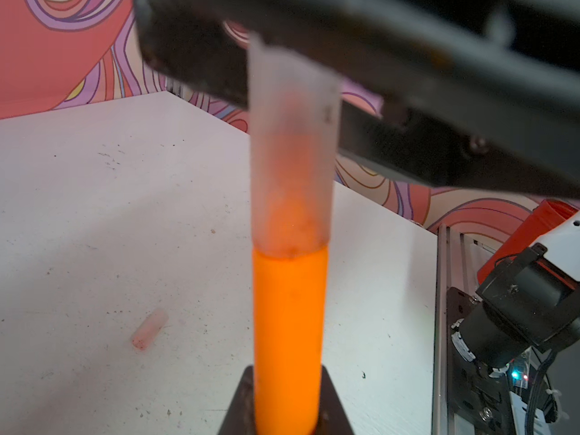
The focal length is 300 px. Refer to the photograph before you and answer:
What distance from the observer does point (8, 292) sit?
275 millimetres

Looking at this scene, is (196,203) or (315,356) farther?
(196,203)

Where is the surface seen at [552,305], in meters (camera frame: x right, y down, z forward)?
(0.253, 0.079, 0.300)

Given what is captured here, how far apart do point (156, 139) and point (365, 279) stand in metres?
0.436

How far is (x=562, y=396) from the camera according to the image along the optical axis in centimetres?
39.5

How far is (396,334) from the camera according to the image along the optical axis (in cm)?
38.8

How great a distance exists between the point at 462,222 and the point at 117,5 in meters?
0.811

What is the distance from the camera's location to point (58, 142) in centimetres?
46.0

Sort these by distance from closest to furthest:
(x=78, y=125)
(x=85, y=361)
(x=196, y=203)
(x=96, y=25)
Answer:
(x=85, y=361)
(x=196, y=203)
(x=78, y=125)
(x=96, y=25)

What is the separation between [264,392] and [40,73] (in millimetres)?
680

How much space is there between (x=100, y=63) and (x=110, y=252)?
0.456 meters

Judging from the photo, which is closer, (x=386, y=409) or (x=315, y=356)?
(x=315, y=356)

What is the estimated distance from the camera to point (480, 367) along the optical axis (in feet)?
1.204

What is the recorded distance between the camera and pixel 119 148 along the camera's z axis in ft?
1.642

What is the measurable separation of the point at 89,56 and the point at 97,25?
0.180 ft

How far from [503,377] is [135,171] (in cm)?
56.7

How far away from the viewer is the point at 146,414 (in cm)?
24.1

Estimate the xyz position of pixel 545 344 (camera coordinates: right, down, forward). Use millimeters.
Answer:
(254, 117, 309)

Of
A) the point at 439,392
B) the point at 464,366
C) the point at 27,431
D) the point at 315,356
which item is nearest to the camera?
the point at 315,356

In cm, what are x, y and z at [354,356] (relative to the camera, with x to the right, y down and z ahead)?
(7.2, 14.6, 34.5)

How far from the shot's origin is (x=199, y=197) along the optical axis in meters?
0.468

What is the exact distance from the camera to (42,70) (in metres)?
0.514

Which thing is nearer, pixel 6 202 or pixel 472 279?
pixel 6 202
